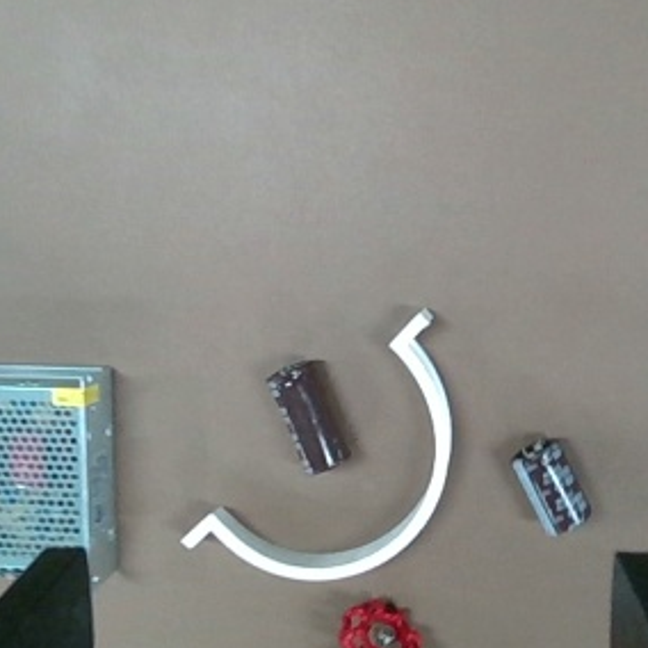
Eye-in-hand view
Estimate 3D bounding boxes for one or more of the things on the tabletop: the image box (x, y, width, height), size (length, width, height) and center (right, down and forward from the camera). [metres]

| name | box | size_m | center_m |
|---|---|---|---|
| black cylindrical capacitor | [267, 361, 82, 114] | [0.063, 0.027, 0.027] | [-0.006, 0.052, 0.525] |

